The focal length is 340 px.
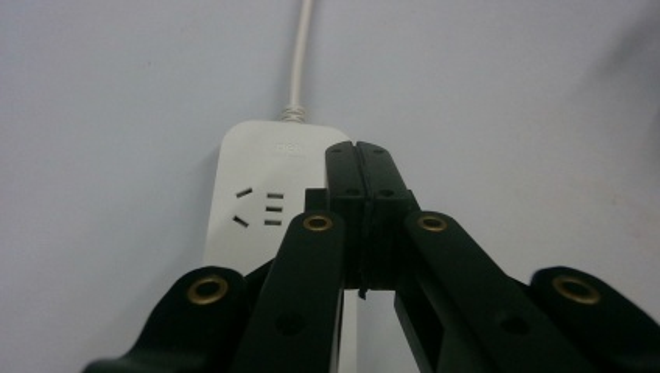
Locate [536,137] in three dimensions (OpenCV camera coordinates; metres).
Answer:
(0.140, -0.033, 0.228)

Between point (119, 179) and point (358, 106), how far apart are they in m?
0.146

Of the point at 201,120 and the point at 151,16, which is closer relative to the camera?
the point at 201,120

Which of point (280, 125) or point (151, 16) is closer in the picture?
point (280, 125)

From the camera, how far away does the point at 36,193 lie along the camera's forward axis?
0.174m

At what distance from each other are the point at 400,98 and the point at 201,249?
154 mm

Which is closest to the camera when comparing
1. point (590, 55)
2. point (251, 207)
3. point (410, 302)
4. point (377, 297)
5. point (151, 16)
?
point (410, 302)

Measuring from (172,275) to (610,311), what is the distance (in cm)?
17.1

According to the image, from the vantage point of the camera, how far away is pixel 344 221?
0.280 feet

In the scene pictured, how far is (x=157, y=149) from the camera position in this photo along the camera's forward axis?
190 millimetres

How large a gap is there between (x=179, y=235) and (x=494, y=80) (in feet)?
0.753

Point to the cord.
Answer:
(301, 53)

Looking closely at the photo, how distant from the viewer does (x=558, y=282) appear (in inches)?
2.45

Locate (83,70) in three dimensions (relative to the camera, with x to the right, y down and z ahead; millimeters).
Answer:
(-148, -70, 201)

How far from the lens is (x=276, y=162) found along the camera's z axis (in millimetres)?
164

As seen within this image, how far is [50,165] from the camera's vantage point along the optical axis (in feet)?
0.590

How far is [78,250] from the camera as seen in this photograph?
16.8cm

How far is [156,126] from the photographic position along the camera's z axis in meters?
0.195
